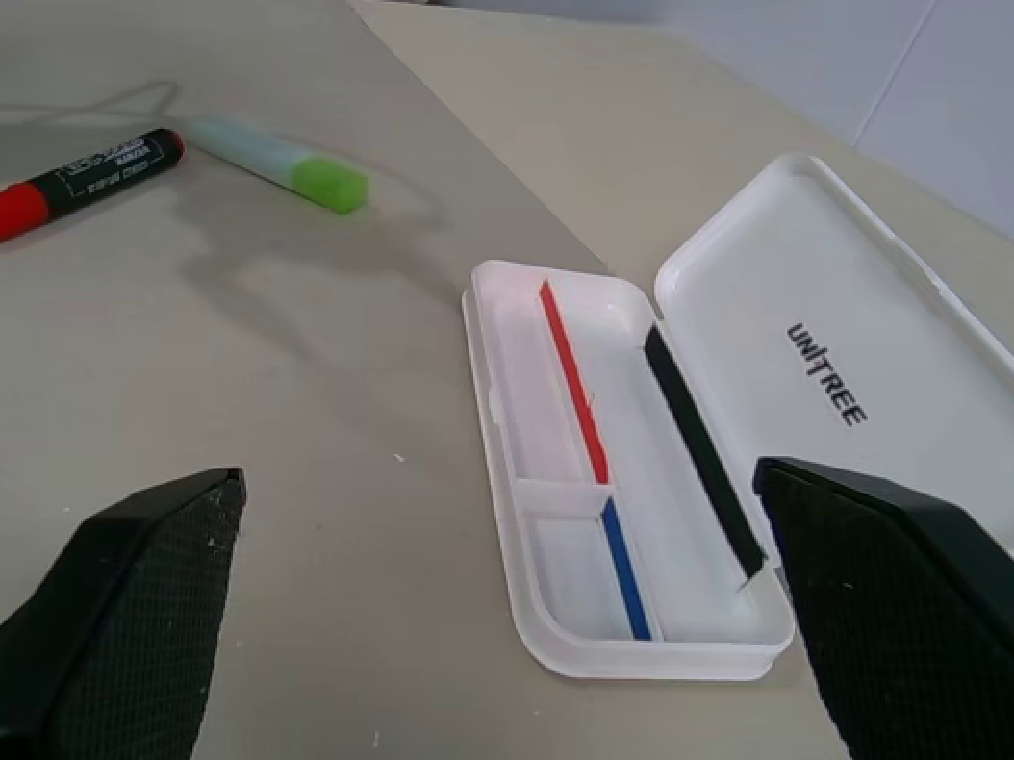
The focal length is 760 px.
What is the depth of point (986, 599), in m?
0.06
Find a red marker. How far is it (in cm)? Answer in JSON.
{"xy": [72, 183], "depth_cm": 32.4}
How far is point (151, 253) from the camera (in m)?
0.32
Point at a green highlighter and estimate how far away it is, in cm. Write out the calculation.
Position in the image: (279, 160)
Opposite edges: (264, 180), (285, 136)
Span in pixels = √((285 − 264)² + (180 − 136)²) = 49 px
True span ≈ 2.4 cm
Depth = focal length × true span ÷ span in pixels = 760 × 2.4 ÷ 49 = 37.2 cm
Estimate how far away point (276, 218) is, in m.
0.36
